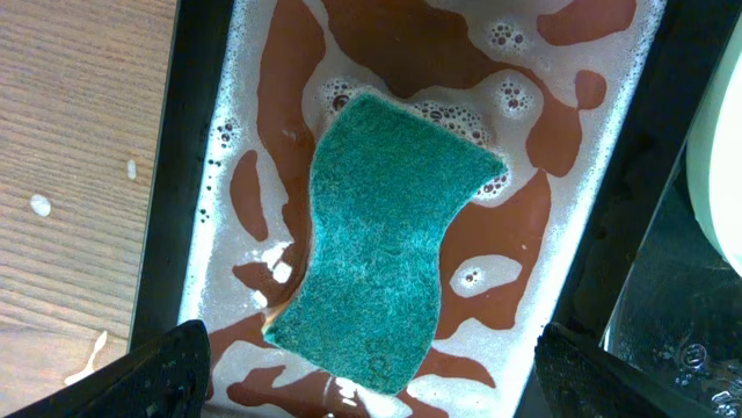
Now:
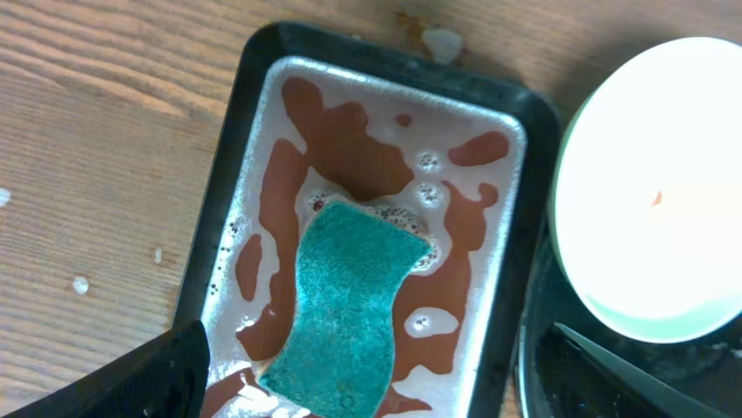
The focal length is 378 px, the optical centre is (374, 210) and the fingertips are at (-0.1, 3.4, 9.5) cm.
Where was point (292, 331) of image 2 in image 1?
[308, 274]
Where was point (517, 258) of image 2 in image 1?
[629, 183]
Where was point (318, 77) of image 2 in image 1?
out of view
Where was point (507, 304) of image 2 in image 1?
[604, 245]
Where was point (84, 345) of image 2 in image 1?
[58, 276]
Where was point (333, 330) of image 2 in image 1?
[361, 277]
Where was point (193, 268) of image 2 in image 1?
[166, 191]
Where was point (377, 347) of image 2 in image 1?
[418, 298]
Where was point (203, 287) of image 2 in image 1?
[189, 213]
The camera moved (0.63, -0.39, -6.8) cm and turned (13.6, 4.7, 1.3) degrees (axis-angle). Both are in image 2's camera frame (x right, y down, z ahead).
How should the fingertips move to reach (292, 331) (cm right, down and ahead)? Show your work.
In image 1: (308, 274)
Lens distortion: small
With the camera's turn undone = (308, 274) rotated by (-13.6, -4.7, -1.3) degrees = (272, 376)
Shift in y = 376 - 331 = 45 px
Pixels from centre = 376 - 210 = 166 px
Depth = (focal length * move down - pixels from centre * move ahead) / shift = (378 * (-0.39) - 166 * (-6.8)) / 45 = (-147.42 - (-1128.8)) / 45 = 981.38 / 45 = 21.8 cm
Right of the camera = (x - centre x) * depth / focal length = (292 - 374) * 21.8 / 378 = -4.7 cm
Down from the camera = (y - centre y) * depth / focal length = (331 - 210) * 21.8 / 378 = 7.0 cm
From the fingertips = (right, down, depth) - fingertips = (-4.7, 7.0, 21.8) - (-0.1, 3.4, 9.5) = (-4.6, 3.6, 12.3) cm
Between the fingers? no
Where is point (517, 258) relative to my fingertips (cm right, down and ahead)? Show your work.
In image 1: (629, 183)
Lens distortion: small
With the camera's turn undone = (629, 183) rotated by (-13.6, -4.7, -1.3) degrees = (589, 267)
Shift in x = 589 - 517 = 72 px
Pixels from centre = 589 - 374 = 215 px
Depth = (focal length * move right - pixels from centre * move ahead) / shift = (378 * 0.63 - 215 * (-6.8)) / 72 = (238.14 - (-1462)) / 72 = 1700.14 / 72 = 23.6 cm
Right of the camera = (x - centre x) * depth / focal length = (517 - 374) * 23.6 / 378 = 8.9 cm
Down from the camera = (y - centre y) * depth / focal length = (258 - 210) * 23.6 / 378 = 3.0 cm
From the fingertips = (right, down, depth) - fingertips = (8.9, 3.0, 23.6) - (-0.1, 3.4, 9.5) = (9.0, -0.4, 14.1) cm
Between the fingers? no
